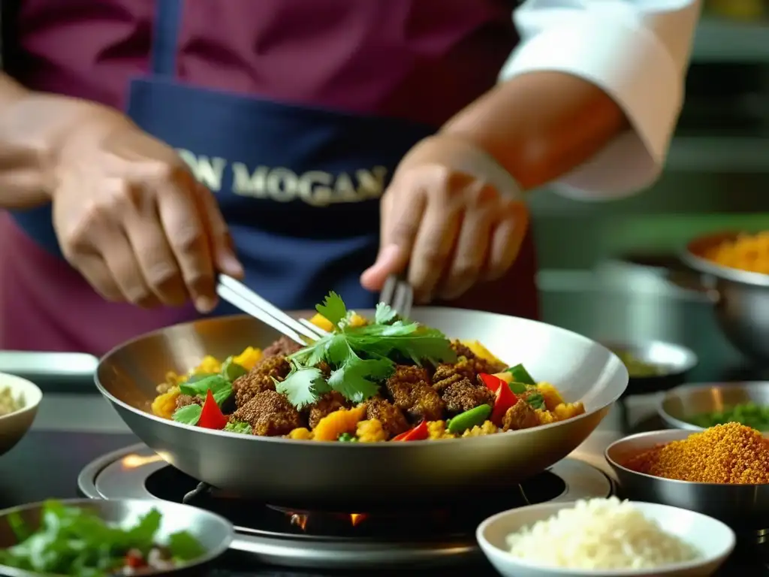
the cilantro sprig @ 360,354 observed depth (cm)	109
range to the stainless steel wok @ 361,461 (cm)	97
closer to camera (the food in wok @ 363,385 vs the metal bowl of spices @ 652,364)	food in wok
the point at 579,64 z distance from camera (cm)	143
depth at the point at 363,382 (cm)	106
